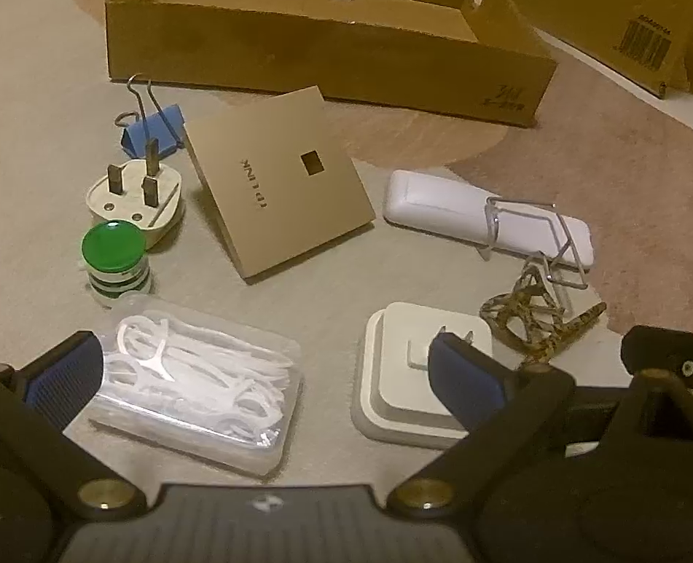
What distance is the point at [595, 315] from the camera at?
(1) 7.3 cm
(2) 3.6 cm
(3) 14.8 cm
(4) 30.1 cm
4
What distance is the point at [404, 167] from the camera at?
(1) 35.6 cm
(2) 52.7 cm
1
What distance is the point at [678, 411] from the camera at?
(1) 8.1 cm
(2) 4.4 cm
1
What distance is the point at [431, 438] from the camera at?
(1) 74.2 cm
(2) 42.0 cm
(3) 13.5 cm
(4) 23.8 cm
4
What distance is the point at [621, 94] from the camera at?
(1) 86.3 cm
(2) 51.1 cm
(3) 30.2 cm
2
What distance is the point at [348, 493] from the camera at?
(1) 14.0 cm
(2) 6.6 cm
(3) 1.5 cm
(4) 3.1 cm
2
